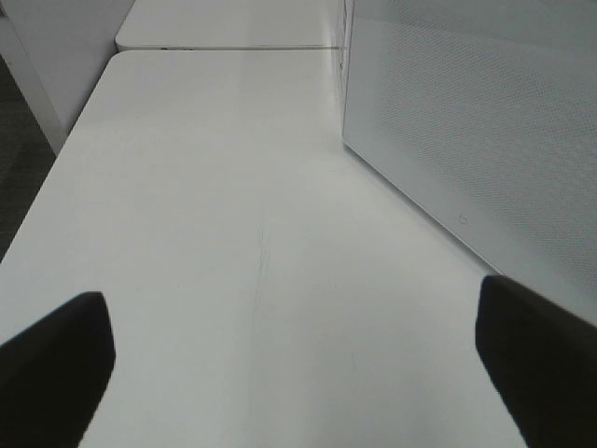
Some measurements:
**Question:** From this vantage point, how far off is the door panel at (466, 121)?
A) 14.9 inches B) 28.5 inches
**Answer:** A

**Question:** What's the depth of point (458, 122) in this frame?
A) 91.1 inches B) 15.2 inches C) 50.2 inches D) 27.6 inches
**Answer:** B

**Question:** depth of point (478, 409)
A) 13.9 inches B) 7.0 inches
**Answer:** A

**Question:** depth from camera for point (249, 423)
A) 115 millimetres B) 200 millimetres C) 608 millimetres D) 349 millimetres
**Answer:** D

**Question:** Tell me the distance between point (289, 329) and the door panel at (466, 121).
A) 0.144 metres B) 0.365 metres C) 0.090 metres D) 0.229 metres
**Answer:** D

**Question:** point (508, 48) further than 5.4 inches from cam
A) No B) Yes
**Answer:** B

